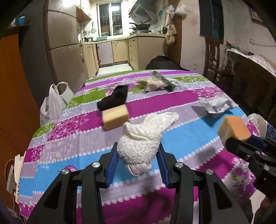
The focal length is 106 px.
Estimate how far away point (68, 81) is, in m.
0.723
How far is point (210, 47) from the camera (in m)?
1.128
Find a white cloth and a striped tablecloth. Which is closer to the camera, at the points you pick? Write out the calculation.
White cloth: pixel (143, 143), depth ≈ 9.8 cm
Striped tablecloth: pixel (198, 124), depth ≈ 20.1 cm
Depths: 9.8 < 20.1
Answer: white cloth
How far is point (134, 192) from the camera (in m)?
0.116
